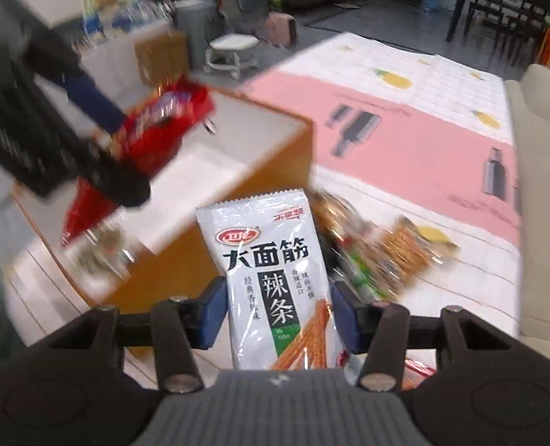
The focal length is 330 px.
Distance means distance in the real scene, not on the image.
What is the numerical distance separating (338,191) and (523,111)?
2.222 ft

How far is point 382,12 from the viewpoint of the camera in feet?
10.222

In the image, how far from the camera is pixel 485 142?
542mm

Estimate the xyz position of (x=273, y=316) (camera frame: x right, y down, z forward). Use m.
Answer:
(-0.001, 0.040, 0.141)

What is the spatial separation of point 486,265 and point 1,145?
45.1 centimetres

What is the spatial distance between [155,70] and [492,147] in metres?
1.594

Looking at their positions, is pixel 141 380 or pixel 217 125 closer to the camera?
pixel 141 380

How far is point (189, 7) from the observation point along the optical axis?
1.491 metres

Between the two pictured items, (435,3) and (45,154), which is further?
(435,3)

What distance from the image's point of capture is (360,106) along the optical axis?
616 millimetres

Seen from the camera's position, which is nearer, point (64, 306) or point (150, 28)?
point (64, 306)

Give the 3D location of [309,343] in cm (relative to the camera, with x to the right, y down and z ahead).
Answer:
(1.4, 5.0, 13.4)

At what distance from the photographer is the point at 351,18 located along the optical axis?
2799 mm

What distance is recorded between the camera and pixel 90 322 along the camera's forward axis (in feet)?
0.261

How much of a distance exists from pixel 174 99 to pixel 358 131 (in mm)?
446

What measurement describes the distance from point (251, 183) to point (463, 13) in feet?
13.179

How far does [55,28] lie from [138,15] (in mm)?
492

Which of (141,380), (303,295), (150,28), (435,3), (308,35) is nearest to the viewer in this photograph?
(303,295)

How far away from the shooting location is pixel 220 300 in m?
0.127

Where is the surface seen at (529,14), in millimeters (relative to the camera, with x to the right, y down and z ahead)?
(2366, -1920, 1967)

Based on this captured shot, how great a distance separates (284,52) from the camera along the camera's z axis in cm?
191.7

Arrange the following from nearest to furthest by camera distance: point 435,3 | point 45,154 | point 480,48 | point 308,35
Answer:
1. point 45,154
2. point 308,35
3. point 480,48
4. point 435,3

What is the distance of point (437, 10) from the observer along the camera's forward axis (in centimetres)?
349.1
